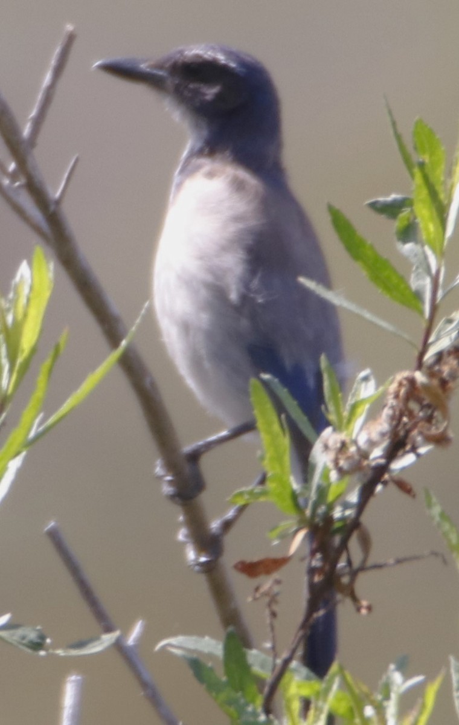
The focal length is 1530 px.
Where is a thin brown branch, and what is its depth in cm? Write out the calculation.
Pixel: (328, 575)
Opposite edges: (263, 707), (398, 440)
Size in pixels = √((398 − 263)² + (707 − 440)²) = 299 px
Real size ≈ 10.9 cm
Depth = focal length × real size / size in pixels = 1530 × 10.9 / 299 = 55.8 cm
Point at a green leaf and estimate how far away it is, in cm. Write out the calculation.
Pixel: (217, 652)
Opposite edges: (162, 640), (316, 676)
Size in pixels = √((316 − 162)² + (676 − 640)²) = 158 px
Real size ≈ 6.0 cm
Depth = focal length × real size / size in pixels = 1530 × 6.0 / 158 = 58.1 cm
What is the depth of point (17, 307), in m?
0.588
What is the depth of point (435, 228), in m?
0.563
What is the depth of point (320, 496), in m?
0.564
